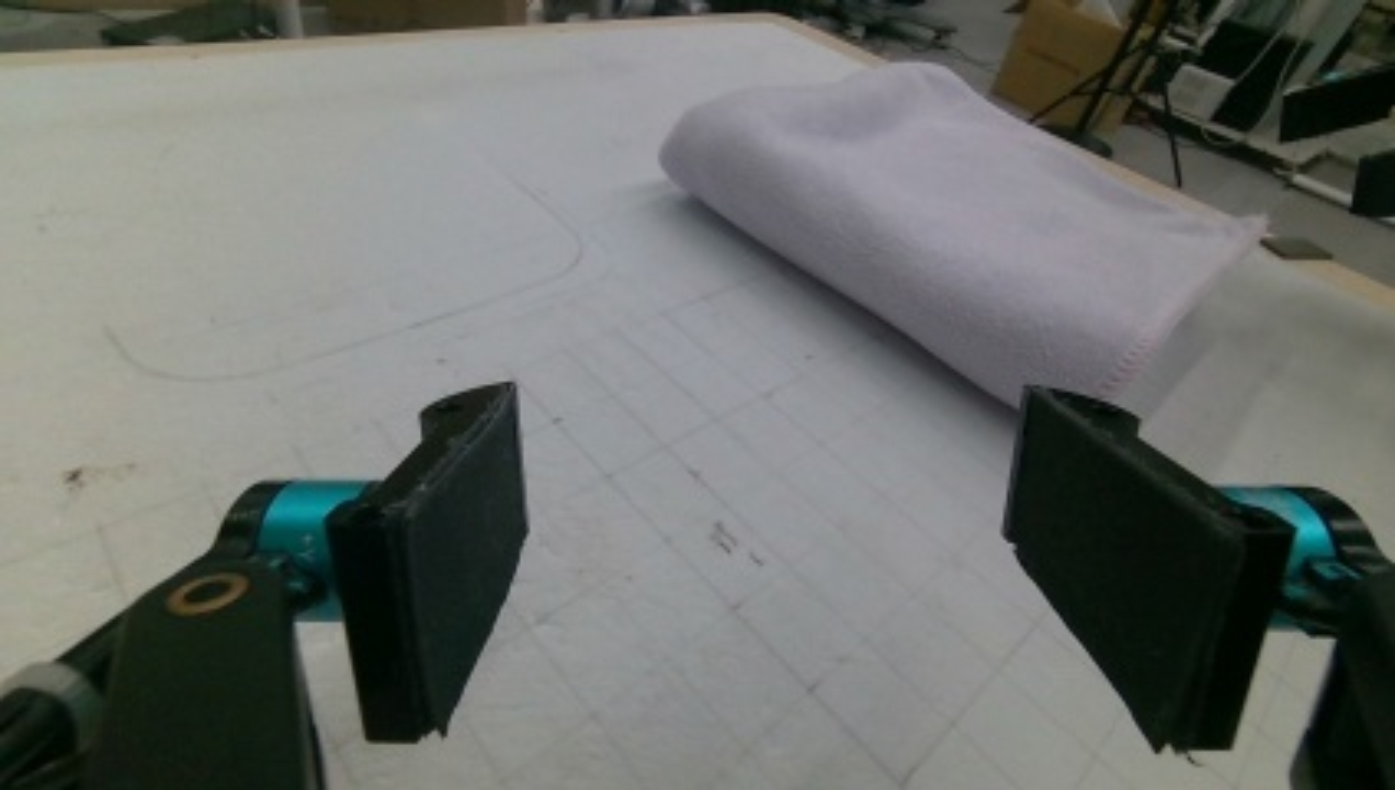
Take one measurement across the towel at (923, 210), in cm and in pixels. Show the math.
Real span ≈ 18.0 cm
Edges: (699, 105), (1173, 328)
Apparent span = √((1173 - 699)² + (328 - 105)²) = 524 px
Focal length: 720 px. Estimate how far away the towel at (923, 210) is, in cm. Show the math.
Distance from the camera = focal length · real span / apparent span = 720 · 18.0 / 524 = 24.7 cm
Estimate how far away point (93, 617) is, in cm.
13.3
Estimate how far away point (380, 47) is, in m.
0.38
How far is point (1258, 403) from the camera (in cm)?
26.8
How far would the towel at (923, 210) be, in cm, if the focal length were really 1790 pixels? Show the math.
Distance from the camera = focal length · real span / apparent span = 1790 · 18.0 / 524 = 61.5 cm
